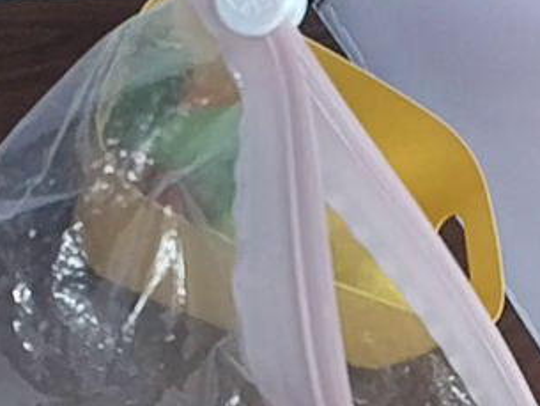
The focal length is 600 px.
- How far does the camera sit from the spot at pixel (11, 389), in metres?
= 0.307
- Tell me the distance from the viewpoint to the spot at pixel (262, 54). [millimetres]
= 108
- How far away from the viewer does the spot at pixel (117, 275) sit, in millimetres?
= 344
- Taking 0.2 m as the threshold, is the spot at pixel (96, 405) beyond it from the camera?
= yes
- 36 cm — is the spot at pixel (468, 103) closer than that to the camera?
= no
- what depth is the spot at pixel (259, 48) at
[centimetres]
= 10.8
